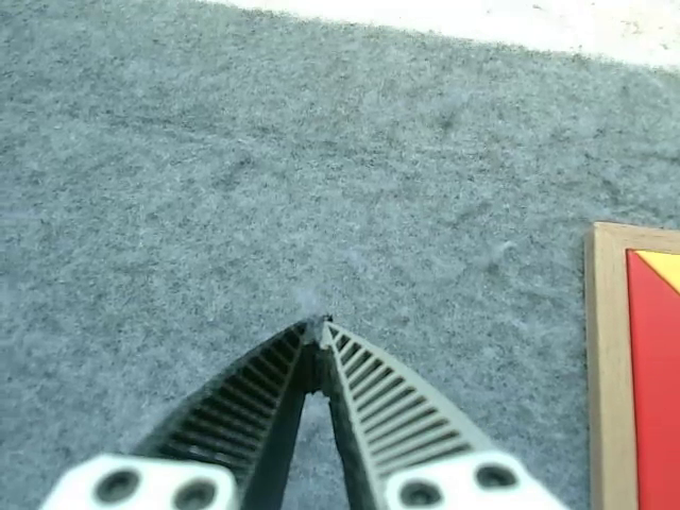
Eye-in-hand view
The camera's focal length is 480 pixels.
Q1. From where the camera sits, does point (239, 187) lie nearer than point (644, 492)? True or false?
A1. false

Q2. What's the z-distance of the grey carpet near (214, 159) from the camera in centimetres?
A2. 20.1

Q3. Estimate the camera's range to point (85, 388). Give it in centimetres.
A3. 16.8

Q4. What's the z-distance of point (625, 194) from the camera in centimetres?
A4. 18.2

